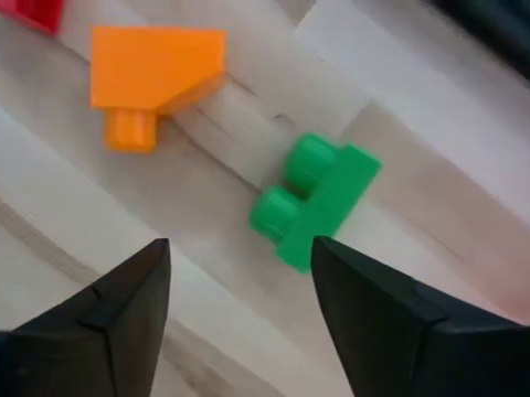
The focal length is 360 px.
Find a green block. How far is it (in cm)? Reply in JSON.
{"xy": [300, 213], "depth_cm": 17.2}
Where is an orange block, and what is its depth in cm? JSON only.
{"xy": [158, 65], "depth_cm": 16.8}
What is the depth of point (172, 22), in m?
0.195
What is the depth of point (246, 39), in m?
0.193
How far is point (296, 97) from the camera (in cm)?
19.3
